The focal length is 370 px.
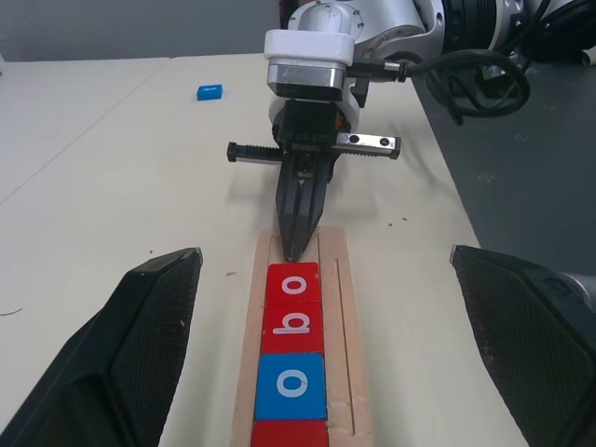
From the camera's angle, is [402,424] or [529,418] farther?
[402,424]

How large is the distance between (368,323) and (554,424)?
14.4cm

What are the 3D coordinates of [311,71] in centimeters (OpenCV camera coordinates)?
(0.7, -8.0, 18.8)

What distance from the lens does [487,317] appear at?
0.086 m

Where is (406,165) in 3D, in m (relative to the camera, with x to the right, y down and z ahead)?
(0.097, -0.056, 0.331)

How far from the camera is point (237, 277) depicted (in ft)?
0.781

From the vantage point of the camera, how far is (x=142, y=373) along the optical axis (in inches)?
2.64

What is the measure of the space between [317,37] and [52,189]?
0.936ft

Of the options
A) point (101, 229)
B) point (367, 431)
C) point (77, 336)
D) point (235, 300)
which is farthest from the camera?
point (101, 229)

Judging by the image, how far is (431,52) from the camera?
0.270 meters

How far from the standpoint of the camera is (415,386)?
17.8cm

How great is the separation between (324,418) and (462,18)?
282 mm

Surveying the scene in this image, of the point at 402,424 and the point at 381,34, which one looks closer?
the point at 402,424

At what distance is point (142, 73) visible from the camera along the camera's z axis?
23.13 inches

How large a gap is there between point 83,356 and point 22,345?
7.79 inches

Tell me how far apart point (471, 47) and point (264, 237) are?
0.214 metres

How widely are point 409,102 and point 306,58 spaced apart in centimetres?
28.6

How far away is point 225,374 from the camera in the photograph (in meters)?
0.188

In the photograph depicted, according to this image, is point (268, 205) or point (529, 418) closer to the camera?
point (529, 418)

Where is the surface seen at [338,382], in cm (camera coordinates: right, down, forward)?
(1.9, 7.3, 17.2)

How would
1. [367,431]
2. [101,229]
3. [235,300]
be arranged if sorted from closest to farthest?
[367,431] < [235,300] < [101,229]

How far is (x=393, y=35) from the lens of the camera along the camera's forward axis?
25.6 cm

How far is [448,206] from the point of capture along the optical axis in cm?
28.3
